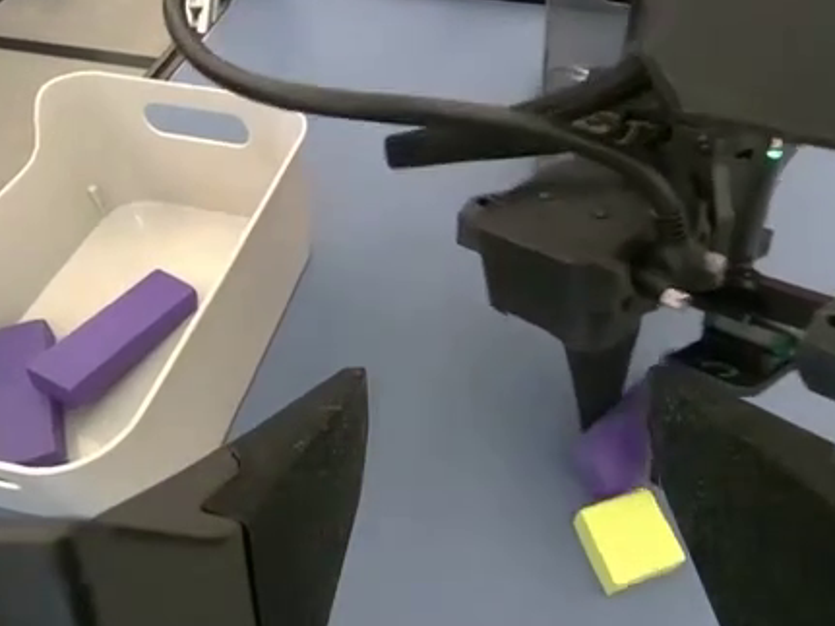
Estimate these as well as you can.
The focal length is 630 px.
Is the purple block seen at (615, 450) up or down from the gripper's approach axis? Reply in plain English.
Move down.
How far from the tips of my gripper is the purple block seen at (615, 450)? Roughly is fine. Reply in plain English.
16 centimeters.
